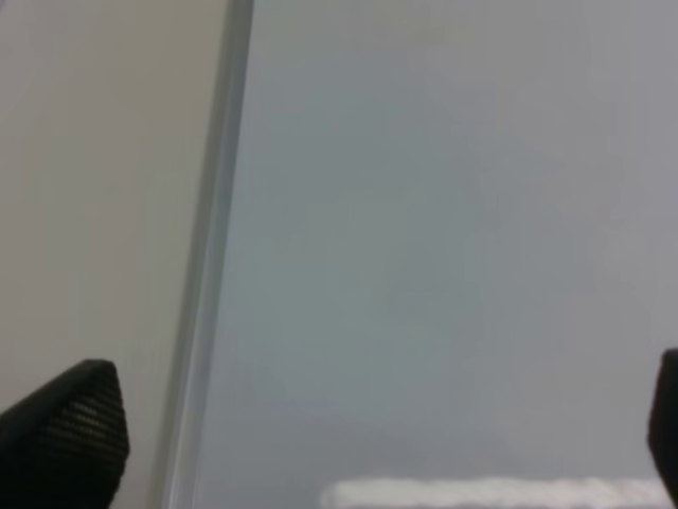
(1) Given the surface at (389, 48) and the surface at (269, 267), return the one closer to the camera. Reply in plain English.
Solution: Weighing the surface at (389, 48) against the surface at (269, 267) for camera distance, the nearer is the surface at (269, 267).
(2) Does the gap between the lens and the surface at (215, 288) exceed 60 cm? Answer yes or no.
Solution: no
(3) distance from camera to the surface at (599, 249)? Reply in plain English.
Solution: From the lens, the surface at (599, 249) is about 41.9 cm away.
(4) Could you estimate how far the surface at (339, 118) is from the camera? Reply in plain English.
Solution: The distance between the lens and the surface at (339, 118) is 47.3 cm.
